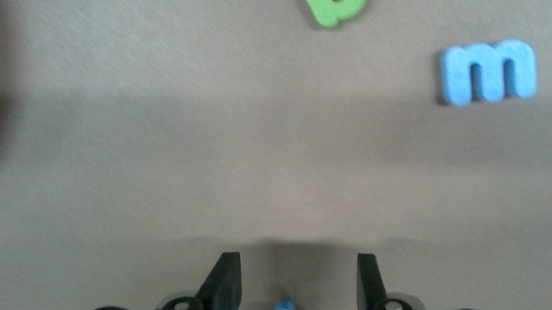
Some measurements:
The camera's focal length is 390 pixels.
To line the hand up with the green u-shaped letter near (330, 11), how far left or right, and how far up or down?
right by 1.4 centimetres; up by 11.5 centimetres
